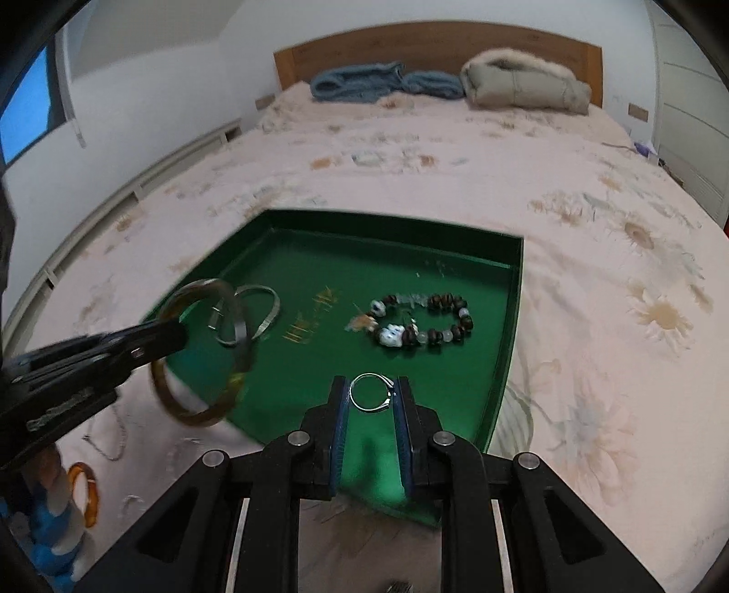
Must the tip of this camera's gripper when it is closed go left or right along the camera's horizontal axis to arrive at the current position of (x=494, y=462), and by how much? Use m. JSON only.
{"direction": "right", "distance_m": 0.035}

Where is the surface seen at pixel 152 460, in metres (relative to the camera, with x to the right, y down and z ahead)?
(-0.170, 0.116, 0.146)

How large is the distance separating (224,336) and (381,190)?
27.7cm

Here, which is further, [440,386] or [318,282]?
[318,282]

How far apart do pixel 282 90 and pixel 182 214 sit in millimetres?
1386

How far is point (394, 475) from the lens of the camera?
0.440ft

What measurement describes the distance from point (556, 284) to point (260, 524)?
0.822 ft

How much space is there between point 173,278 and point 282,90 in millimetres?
1655

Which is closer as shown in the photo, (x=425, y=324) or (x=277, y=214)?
(x=425, y=324)

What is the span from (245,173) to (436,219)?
21.88 inches

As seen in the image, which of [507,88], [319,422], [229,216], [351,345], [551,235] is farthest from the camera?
[507,88]

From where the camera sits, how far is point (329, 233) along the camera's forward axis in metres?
0.30

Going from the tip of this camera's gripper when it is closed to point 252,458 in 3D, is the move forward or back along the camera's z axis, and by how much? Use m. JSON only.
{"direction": "back", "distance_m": 0.060}

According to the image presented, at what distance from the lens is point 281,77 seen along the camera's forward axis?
121.3cm

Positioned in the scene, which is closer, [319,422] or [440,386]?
[319,422]

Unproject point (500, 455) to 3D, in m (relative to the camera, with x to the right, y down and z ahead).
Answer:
(0.071, 0.079, 0.128)

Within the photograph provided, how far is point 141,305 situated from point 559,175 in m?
0.67

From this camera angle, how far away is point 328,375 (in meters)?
0.18

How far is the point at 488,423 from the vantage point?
12.6 cm

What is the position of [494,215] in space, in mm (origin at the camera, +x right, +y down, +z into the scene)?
(140, -108, 285)

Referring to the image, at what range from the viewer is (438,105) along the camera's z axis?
866 mm

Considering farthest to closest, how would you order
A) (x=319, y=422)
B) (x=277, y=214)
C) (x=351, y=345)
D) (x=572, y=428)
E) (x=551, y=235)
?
(x=277, y=214)
(x=551, y=235)
(x=351, y=345)
(x=572, y=428)
(x=319, y=422)

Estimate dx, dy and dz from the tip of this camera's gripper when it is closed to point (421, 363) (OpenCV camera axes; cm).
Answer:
(3.2, -0.2, 5.2)

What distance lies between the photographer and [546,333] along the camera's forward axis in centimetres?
17.4

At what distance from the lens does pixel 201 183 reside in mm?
654

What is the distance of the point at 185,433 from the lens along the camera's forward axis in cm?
16.2

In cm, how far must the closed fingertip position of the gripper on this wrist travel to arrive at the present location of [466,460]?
6.9
